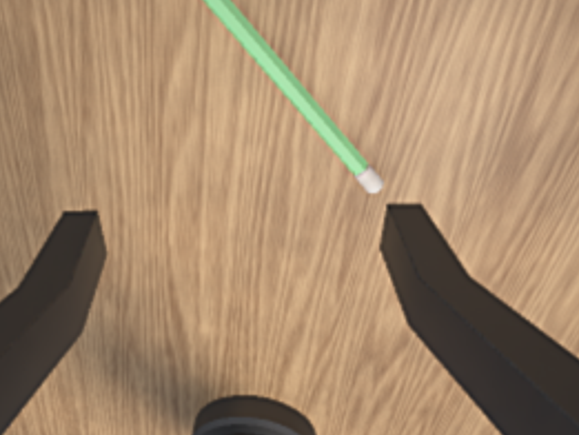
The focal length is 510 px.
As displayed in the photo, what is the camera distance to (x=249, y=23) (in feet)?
0.671

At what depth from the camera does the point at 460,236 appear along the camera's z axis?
26.5cm

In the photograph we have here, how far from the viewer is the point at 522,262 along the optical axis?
0.895 feet

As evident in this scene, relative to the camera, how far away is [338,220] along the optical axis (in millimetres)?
264

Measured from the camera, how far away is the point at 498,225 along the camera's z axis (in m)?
0.260

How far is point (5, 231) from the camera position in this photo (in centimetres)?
28.1

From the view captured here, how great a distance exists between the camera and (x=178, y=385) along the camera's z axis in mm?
350

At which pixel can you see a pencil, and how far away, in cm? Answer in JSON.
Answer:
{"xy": [282, 76], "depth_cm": 21.3}
